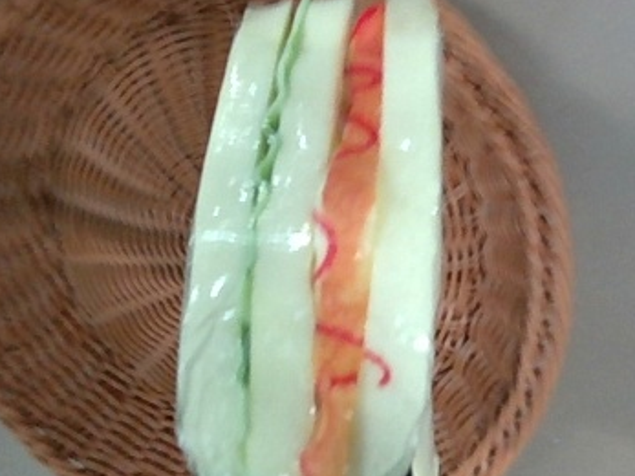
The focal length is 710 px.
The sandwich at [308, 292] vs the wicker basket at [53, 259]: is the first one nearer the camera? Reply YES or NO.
YES
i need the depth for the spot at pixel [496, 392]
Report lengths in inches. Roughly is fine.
12 in
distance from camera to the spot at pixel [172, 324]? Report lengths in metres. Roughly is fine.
0.36 m
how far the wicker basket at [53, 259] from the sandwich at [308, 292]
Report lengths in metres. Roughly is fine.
0.28 m
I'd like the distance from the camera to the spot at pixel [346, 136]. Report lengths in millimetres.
128 mm
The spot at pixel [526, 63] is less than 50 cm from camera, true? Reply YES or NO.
YES
